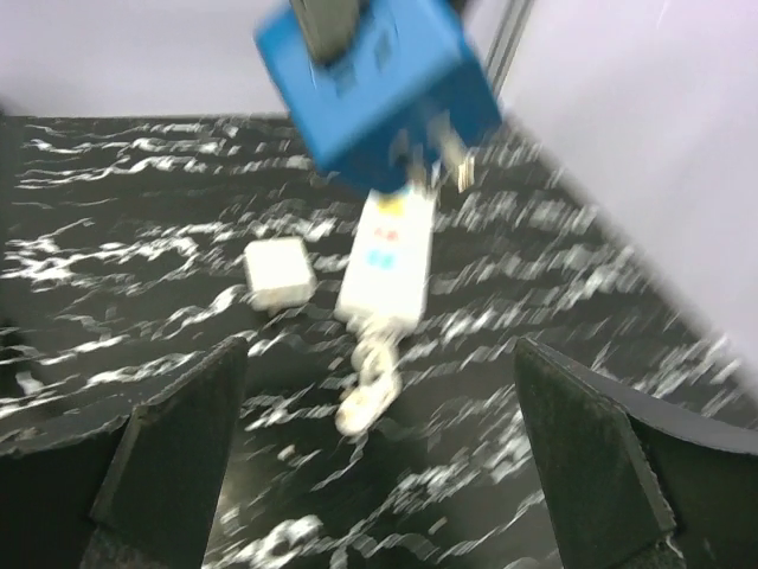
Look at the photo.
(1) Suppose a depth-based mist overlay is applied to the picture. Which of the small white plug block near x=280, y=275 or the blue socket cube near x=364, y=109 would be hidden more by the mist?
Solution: The small white plug block.
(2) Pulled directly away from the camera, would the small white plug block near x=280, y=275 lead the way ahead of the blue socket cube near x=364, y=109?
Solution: Yes.
